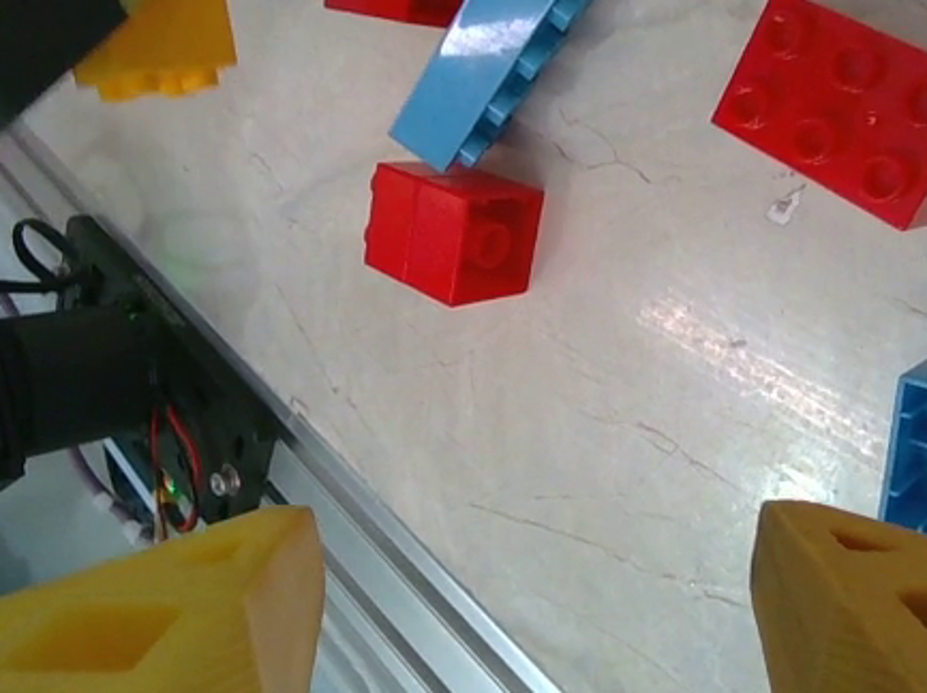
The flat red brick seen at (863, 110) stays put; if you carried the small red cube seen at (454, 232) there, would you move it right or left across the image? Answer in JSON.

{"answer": "right"}

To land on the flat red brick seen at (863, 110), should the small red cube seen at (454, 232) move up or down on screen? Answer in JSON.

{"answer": "up"}

